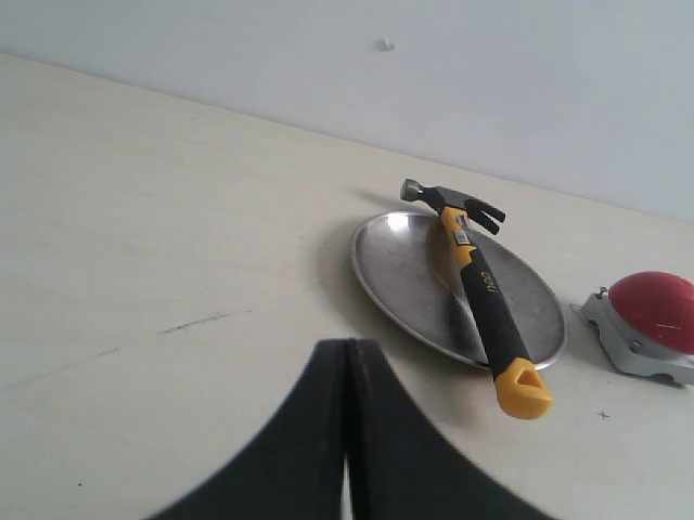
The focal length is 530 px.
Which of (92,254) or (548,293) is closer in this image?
(92,254)

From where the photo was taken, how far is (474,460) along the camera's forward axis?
1.116ft

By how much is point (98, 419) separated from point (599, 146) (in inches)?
27.28

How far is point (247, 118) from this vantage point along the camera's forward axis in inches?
25.58

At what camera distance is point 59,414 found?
0.283 metres

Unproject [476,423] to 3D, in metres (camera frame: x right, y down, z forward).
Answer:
(0.089, 0.127, 0.365)

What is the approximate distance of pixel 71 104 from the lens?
0.547 meters

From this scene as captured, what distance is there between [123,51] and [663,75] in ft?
2.145

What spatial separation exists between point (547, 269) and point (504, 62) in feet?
0.850

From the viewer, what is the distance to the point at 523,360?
0.346 metres

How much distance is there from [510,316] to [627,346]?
0.145 m

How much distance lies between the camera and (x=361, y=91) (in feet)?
2.163

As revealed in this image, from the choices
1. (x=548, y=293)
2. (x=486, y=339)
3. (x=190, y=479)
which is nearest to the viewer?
(x=190, y=479)

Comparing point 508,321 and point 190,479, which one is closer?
point 190,479

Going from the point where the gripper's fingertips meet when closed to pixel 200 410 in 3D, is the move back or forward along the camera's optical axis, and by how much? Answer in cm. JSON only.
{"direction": "forward", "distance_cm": 19.0}

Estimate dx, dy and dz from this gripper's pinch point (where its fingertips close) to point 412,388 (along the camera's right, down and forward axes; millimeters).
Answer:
(45, 74, 253)

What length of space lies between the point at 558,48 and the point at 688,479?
478mm

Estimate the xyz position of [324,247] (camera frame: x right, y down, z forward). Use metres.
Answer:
(-0.018, 0.010, 0.478)

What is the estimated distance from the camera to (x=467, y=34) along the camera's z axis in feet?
2.058

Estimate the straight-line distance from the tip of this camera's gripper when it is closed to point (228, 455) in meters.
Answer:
0.204

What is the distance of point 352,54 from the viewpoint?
63.1cm

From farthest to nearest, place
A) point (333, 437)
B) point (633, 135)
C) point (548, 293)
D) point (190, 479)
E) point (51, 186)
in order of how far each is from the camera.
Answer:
point (633, 135), point (548, 293), point (51, 186), point (190, 479), point (333, 437)

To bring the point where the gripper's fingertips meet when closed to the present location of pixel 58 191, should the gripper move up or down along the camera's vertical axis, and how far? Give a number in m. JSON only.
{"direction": "up", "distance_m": 0.068}

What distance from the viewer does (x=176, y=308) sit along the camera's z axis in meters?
0.367

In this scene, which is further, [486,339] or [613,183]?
[613,183]

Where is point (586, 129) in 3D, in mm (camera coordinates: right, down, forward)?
(321, -142, 718)

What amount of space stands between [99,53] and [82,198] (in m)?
0.256
